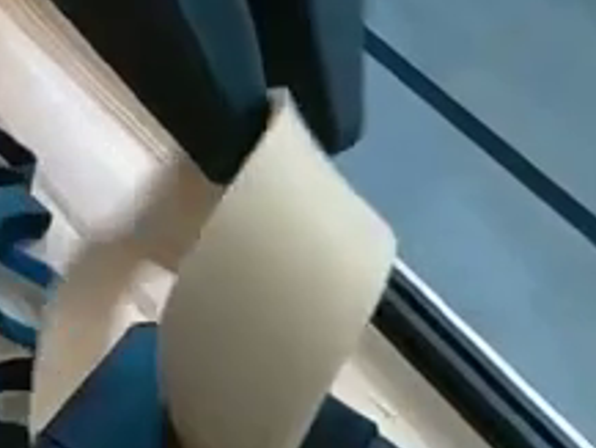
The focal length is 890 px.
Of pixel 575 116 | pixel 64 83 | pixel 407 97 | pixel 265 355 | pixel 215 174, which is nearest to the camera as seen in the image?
pixel 265 355

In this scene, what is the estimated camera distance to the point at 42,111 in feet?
1.551

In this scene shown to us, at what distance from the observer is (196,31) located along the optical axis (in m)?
0.099

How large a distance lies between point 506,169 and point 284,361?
6.495 feet

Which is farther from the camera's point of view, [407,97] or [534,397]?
[407,97]

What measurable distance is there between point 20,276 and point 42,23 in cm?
19.3

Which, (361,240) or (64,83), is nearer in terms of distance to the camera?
(361,240)

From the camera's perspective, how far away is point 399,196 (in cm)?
185.2

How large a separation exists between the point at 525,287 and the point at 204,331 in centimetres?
175.9

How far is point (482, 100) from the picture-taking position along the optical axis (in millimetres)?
2151

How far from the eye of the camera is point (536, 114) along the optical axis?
218.1 centimetres

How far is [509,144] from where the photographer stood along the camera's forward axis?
2069mm

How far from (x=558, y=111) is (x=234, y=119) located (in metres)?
2.198

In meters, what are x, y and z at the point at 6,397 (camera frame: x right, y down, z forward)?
(-0.118, 0.071, 0.348)

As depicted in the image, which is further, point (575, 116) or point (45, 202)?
point (575, 116)

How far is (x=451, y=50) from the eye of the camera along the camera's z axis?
2.246 metres

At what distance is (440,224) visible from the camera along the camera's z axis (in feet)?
6.013

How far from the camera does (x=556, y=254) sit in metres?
1.874

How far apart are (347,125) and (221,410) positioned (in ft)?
0.136

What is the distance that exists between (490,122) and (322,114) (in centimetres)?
204.7

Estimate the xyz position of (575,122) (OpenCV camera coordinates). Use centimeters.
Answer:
(61.0, -23.3, 220.0)

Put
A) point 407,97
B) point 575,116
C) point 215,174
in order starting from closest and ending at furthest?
point 215,174
point 407,97
point 575,116

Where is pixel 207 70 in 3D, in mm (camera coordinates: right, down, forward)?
(-10, -17, 101)
